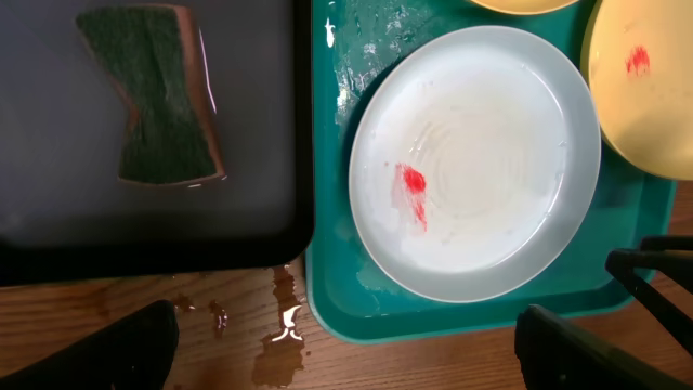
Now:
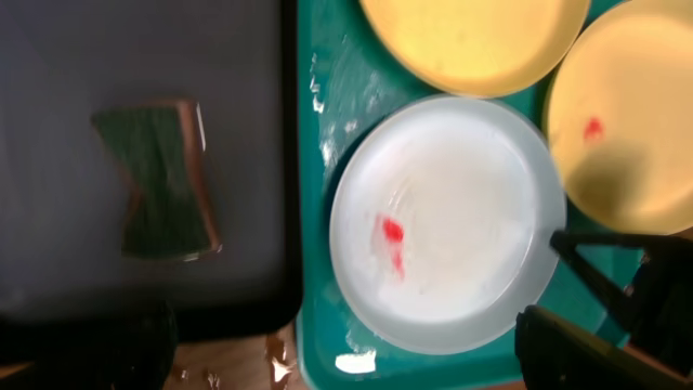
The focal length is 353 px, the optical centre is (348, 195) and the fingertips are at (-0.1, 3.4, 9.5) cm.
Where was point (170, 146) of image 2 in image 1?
[167, 54]
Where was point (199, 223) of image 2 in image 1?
[202, 146]
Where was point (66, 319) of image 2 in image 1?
[67, 245]
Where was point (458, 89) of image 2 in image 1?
[492, 2]
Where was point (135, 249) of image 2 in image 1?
[134, 172]
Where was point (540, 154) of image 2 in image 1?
[579, 92]
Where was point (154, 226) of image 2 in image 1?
[153, 146]
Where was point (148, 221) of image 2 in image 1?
[147, 140]
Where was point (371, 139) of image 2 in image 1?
[391, 80]
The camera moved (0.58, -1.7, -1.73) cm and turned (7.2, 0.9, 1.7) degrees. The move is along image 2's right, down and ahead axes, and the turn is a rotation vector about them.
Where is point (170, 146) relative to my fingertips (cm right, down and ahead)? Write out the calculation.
In image 1: (167, 54)
Lens distortion: small
With the camera's turn undone = (167, 54) rotated by (-7.2, -0.9, -1.7) degrees = (164, 108)
Disparity in y = 108 - 146 = -38 px
Pixels from centre = 108 - 195 = -87 px
Depth = (focal length * move down - pixels from centre * move ahead) / disparity = (353 * (-1.7) - (-87) * (-1.73)) / (-38) = (-600.1 - 150.51) / (-38) = -750.61 / (-38) = 19.8 cm
Right of the camera = (x - centre x) * depth / focal length = (170 - 348) * 19.8 / 353 = -10.0 cm
Down from the camera = (y - centre y) * depth / focal length = (146 - 195) * 19.8 / 353 = -2.7 cm
Offset = (right, down, depth) - fingertips = (-10.0, -2.7, 19.8) - (-0.1, 3.4, 9.5) = (-9.9, -6.1, 10.3) cm
Would closing now pinch that exact spot? no
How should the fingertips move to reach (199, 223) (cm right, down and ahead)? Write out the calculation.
In image 1: (202, 146)
Lens distortion: small
With the camera's turn undone = (202, 146) rotated by (-7.2, -0.9, -1.7) degrees = (196, 195)
Disparity in y = 195 - 223 = -28 px
Pixels from centre = 195 - 195 = 0 px
Depth = (focal length * move down - pixels from centre * move ahead) / disparity = (353 * (-1.7) - 0 * (-1.73)) / (-28) = (-600.1 - 0) / (-28) = -600.1 / (-28) = 21.4 cm
Right of the camera = (x - centre x) * depth / focal length = (199 - 348) * 21.4 / 353 = -9.0 cm
Down from the camera = (y - centre y) * depth / focal length = (223 - 195) * 21.4 / 353 = 1.7 cm
Offset = (right, down, depth) - fingertips = (-9.0, 1.7, 21.4) - (-0.1, 3.4, 9.5) = (-8.9, -1.7, 11.9) cm
Would closing now pinch that exact spot? no
